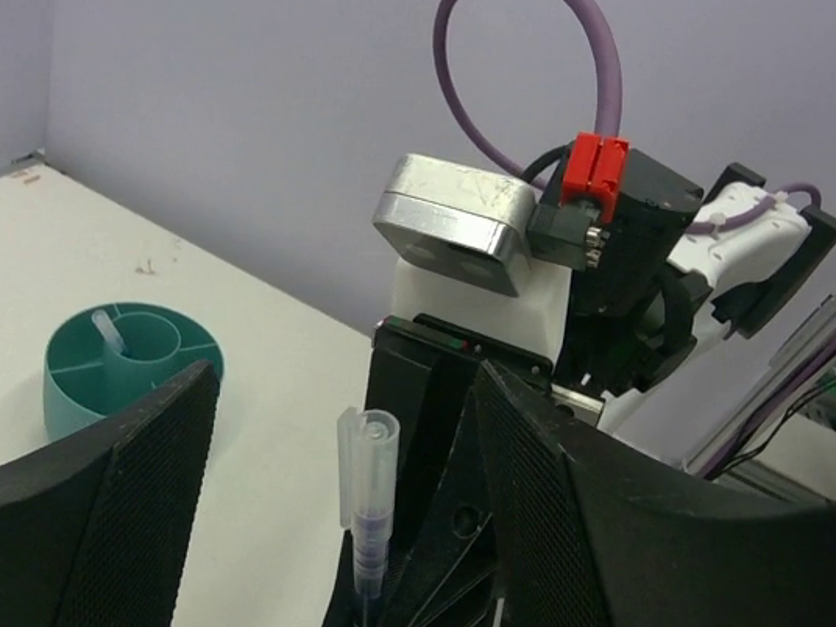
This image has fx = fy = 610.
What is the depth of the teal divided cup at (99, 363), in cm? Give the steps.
Actual size ≈ 14.8 cm
Edges: (44, 384), (200, 326)
Size in pixels = sqrt((200 - 44)^2 + (384 - 326)^2) = 166 px
Distance from the camera = focal length * actual size / size in pixels = 610 * 14.8 / 166 = 54.4 cm
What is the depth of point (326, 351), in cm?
77.2
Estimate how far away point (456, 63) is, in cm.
68.0
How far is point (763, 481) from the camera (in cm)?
87.1
